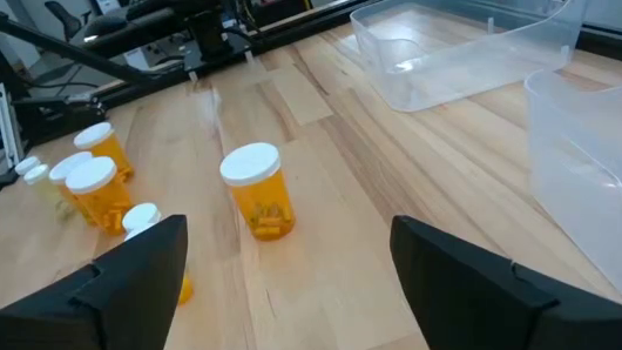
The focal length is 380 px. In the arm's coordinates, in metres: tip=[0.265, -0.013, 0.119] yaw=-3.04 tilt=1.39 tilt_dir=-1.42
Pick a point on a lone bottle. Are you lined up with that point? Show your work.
Lone bottle: pixel (259, 190)
Spot straight below the gripper: below the picture
Error right in the picture ≈ -0.035 m
Error up in the picture ≈ 0.141 m
Picture right, in the arm's axes = (cos(yaw), sin(yaw)) = (cos(-3.04), sin(-3.04)) = (-0.995, -0.101)
Picture up, in the arm's axes = (-sin(yaw), cos(yaw)) = (0.101, -0.995)
Move = error right * picture right + error up * picture up = -0.035 * (-0.995, -0.101) + 0.141 * (0.101, -0.995) = (0.049, -0.137) m
Goal = tip + move = (0.265, -0.013) + (0.049, -0.137) = (0.314, -0.150) m
Length of the move = sqrt(0.049^2 + (-0.137)^2) = 0.145 m
Lined up (within 0.02 m)? 0.145 >= 0.02, so no
